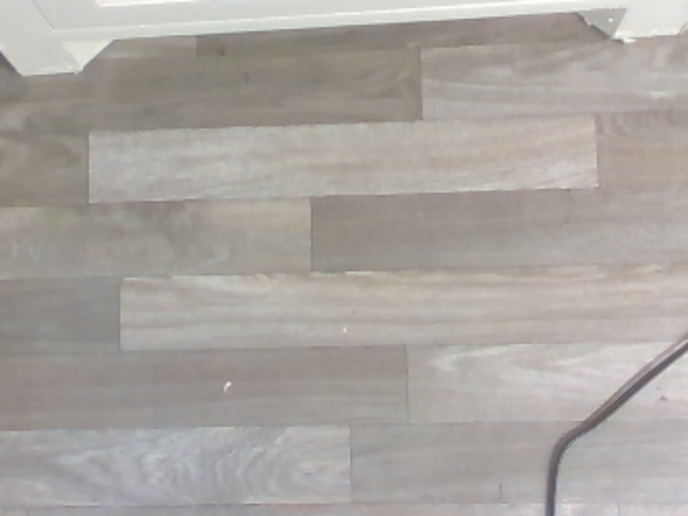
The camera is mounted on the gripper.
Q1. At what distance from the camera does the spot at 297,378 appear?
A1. 106.4 centimetres

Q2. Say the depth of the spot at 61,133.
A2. 109.7 centimetres

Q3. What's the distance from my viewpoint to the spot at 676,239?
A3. 107.8 centimetres

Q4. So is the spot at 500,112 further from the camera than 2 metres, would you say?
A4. nope

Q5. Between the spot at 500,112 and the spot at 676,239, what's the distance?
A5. 18.0 centimetres

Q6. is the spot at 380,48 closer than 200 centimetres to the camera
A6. yep

